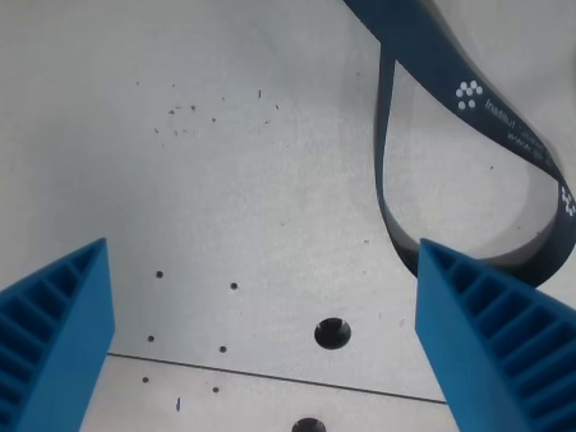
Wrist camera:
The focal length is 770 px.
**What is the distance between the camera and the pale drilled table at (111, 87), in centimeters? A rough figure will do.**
Looks like 33 cm.

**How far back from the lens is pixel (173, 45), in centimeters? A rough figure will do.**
The depth is 33 cm.

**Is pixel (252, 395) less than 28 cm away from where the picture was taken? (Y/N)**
N

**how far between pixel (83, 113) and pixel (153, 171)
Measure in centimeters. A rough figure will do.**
approx 4 cm

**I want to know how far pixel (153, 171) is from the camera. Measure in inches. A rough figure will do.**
14 in from the camera.

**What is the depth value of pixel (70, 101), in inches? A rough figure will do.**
About 13 in.

